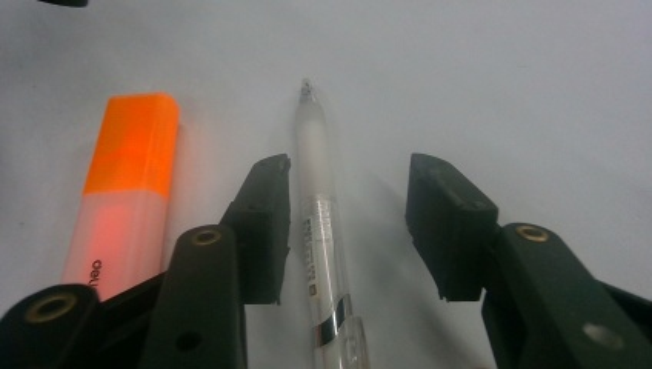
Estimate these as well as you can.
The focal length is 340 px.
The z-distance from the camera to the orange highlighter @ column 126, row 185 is 4.0 inches.
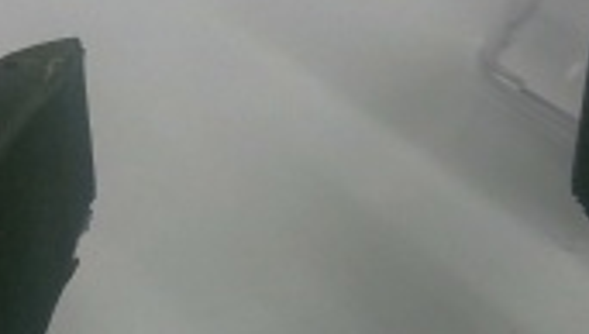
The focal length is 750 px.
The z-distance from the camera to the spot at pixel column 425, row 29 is 6.9 inches.
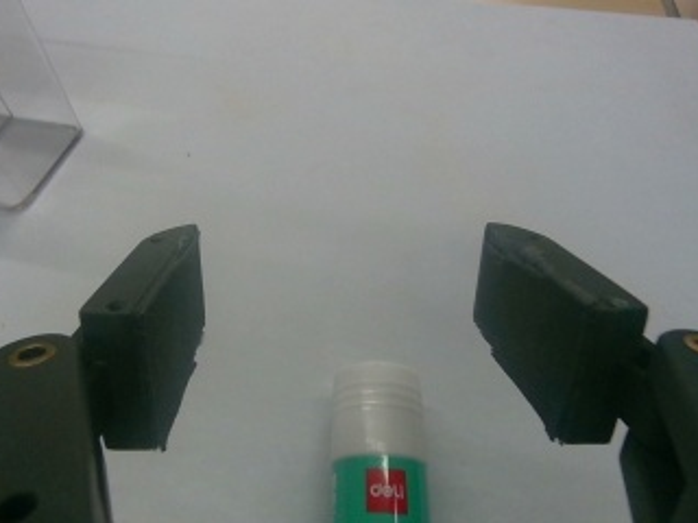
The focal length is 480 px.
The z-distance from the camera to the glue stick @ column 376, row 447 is 4.8 inches.
